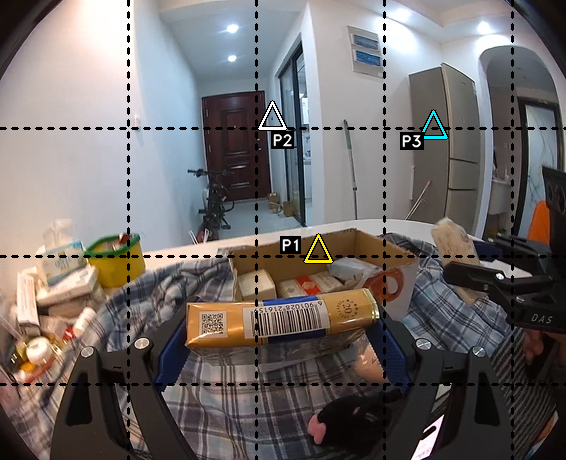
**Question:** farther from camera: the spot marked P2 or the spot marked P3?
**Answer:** The farther one is the spot marked P2.

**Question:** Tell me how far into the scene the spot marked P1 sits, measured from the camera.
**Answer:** It's about 326 millimetres away.

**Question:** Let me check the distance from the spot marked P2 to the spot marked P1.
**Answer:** Approximately 3585 millimetres.

